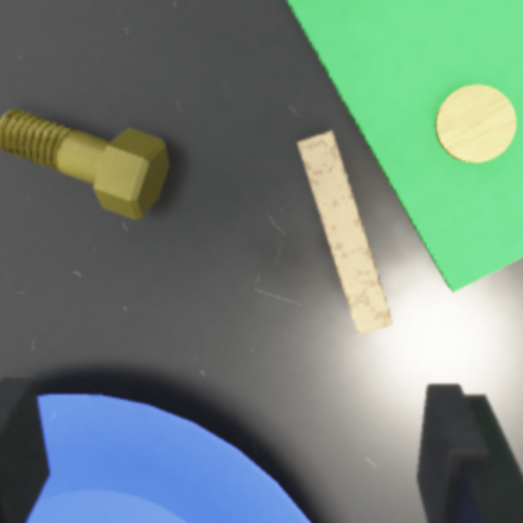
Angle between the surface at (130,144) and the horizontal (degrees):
59
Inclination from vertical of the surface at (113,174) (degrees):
90
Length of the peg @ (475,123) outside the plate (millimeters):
7
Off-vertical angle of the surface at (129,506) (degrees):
90
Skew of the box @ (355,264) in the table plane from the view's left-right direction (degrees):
72
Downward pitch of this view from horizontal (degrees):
79
